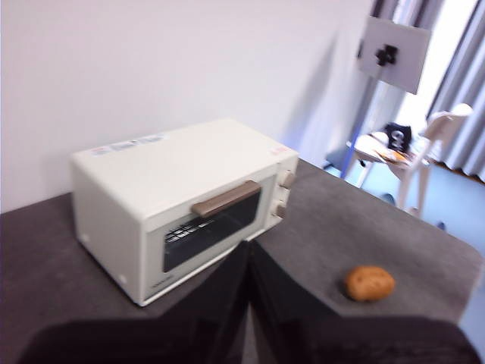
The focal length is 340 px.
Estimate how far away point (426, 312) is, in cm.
65.4
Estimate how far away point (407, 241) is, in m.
0.837
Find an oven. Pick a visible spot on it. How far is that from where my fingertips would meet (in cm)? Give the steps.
Where the fingertips would meet: at (251, 265), depth ≈ 12.3 cm
Oven: at (183, 200), depth ≈ 49.1 cm
Ahead = object depth - fingertip depth = 49.1 - 12.3 = 36.8 cm
Right of the fingertips ≈ -9.5 cm
Down from the fingertips ≈ -0.4 cm
Total distance = √(ahead² + right² + down²) = √(36.8² + (-9.5)² + (-0.4)²) = 38.0 cm
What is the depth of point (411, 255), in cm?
79.3
